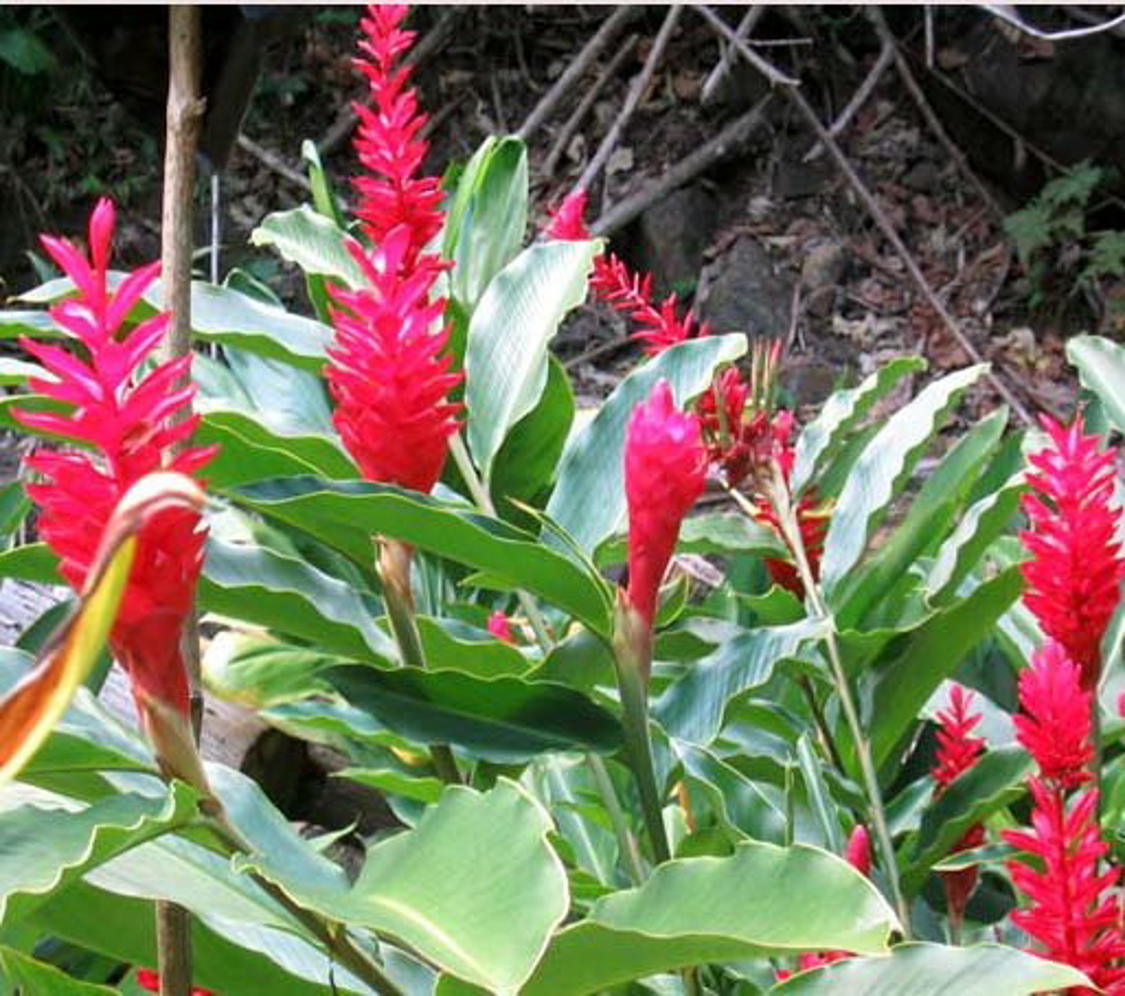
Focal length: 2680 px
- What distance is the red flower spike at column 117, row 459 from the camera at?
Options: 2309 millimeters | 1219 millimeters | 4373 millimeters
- 1219 millimeters
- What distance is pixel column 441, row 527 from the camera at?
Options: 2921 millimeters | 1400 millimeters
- 1400 millimeters
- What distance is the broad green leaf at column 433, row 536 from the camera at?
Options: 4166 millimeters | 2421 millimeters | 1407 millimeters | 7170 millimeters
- 1407 millimeters
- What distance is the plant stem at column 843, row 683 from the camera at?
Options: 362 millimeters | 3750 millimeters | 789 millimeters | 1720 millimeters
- 1720 millimeters
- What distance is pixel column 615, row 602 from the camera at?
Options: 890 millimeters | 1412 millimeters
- 1412 millimeters
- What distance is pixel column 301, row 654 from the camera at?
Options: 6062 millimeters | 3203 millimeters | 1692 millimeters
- 1692 millimeters
